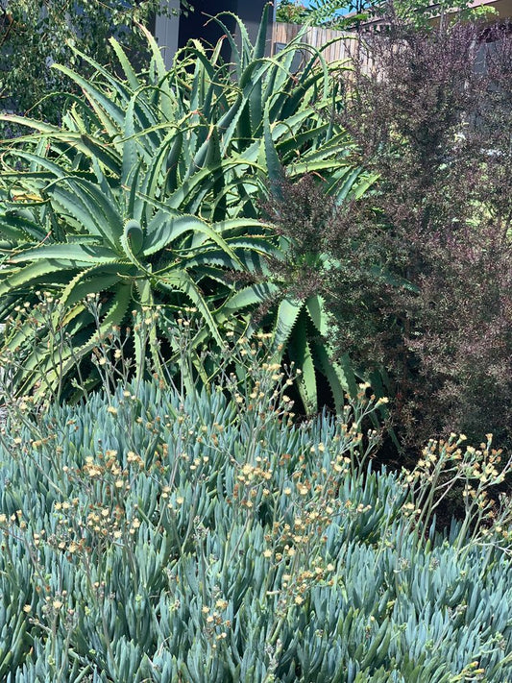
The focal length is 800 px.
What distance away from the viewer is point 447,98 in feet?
11.4

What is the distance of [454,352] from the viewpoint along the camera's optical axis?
10.5ft

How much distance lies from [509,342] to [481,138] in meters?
1.13

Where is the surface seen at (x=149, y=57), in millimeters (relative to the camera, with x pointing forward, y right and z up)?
(10773, -1428, 3809)

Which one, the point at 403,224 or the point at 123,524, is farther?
the point at 403,224

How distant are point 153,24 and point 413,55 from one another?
11.0 m

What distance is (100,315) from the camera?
4.19 m

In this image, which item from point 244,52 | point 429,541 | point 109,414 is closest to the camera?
point 429,541

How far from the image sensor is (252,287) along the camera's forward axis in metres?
3.82

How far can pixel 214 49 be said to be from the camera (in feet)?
17.7

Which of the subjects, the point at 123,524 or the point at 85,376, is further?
the point at 85,376

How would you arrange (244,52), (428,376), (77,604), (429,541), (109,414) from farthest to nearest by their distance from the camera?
(244,52), (428,376), (109,414), (429,541), (77,604)

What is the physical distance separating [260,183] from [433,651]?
2.74 meters

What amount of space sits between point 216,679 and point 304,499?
0.50 m

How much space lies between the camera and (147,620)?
1.88 metres

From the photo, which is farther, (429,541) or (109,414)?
(109,414)

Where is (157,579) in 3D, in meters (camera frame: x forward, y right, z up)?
(2.06, -0.25, -0.61)

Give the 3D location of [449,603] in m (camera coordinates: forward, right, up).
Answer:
(2.08, 0.50, -0.68)

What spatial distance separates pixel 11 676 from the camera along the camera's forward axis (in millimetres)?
1797

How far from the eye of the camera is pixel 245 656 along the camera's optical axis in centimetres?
173

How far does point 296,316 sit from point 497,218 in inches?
43.5

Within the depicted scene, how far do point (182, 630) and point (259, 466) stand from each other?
2.32ft

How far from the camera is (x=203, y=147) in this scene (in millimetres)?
4152
